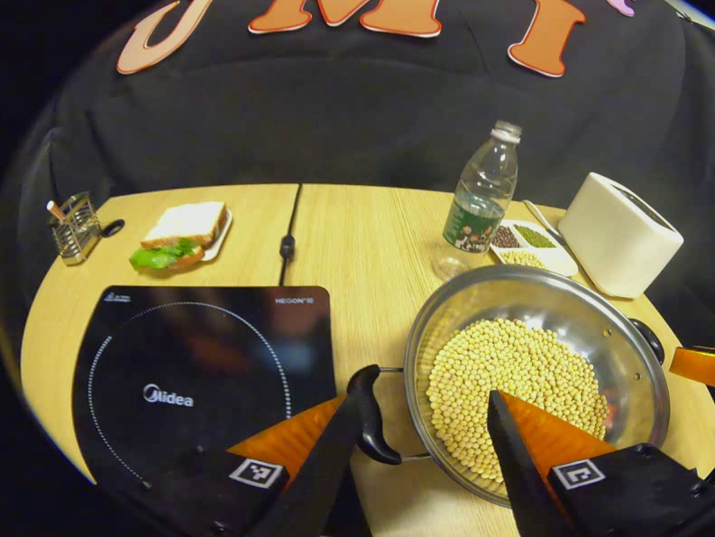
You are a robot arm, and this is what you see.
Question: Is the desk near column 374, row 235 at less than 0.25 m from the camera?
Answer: no

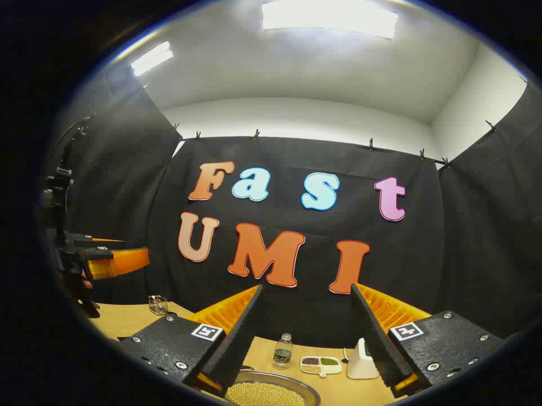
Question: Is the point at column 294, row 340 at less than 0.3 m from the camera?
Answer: no

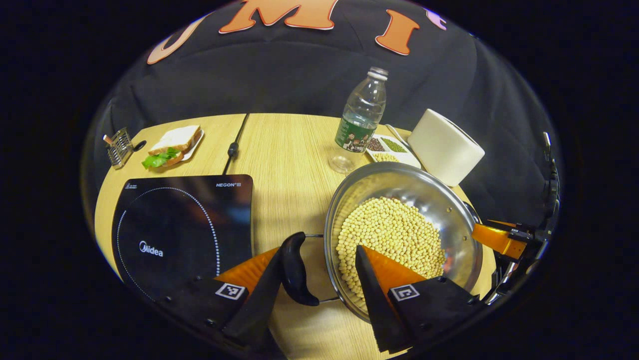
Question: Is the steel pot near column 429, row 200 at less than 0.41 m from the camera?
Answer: yes

